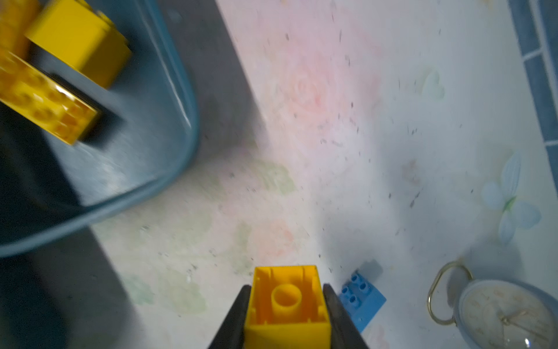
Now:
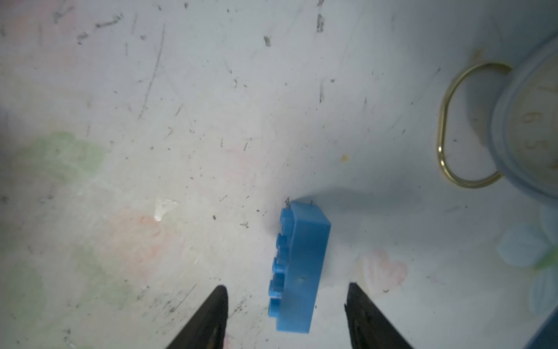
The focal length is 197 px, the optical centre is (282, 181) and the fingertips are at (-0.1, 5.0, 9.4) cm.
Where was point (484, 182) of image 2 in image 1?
[445, 322]
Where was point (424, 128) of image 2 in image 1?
[428, 277]
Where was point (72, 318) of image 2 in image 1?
[204, 260]
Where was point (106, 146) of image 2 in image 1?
[298, 187]
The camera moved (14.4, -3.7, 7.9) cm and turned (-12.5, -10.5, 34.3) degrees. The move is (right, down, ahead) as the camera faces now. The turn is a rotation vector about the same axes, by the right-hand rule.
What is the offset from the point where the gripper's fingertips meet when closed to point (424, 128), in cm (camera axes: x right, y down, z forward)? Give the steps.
Same point in image 1: (428, 277)
Lens distortion: small
Corrected for the turn = (428, 277) rotated by (12.5, 10.5, -34.3) degrees = (508, 121)
Disparity in x = 508 - 424 = 84 px
Pixels from centre = 508 - 282 = 226 px
Depth = (focal length * move right - pixels from centre * move ahead) / disparity = (197 * 14.4 - 226 * 7.9) / 84 = (2836.8 - 1785.4) / 84 = 1051.4 / 84 = 12.5 cm
Right of the camera ≈ 9.0 cm
Down from the camera ≈ -3.2 cm
From the fingertips = (right, down, depth) - fingertips = (9.0, -3.2, 12.5) - (-0.1, 5.0, 9.4) = (9.1, -8.2, 3.1) cm
Would the fingertips close on that exact spot? no
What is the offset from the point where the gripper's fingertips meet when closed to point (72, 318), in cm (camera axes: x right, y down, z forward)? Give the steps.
Same point in image 1: (204, 260)
Lens distortion: small
Corrected for the turn = (204, 260) rotated by (12.5, 10.5, -34.3) degrees = (285, 230)
Disparity in x = 285 - 72 = 213 px
Pixels from centre = 285 - 282 = 3 px
Depth = (focal length * move right - pixels from centre * move ahead) / disparity = (197 * 14.4 - 3 * 7.9) / 213 = (2836.8 - 23.7) / 213 = 2813.1 / 213 = 13.2 cm
Right of the camera ≈ -14.2 cm
Down from the camera ≈ 8.5 cm
From the fingertips = (right, down, depth) - fingertips = (-14.2, 8.5, 13.2) - (-0.1, 5.0, 9.4) = (-14.1, 3.5, 3.8) cm
Would the fingertips close on that exact spot? no
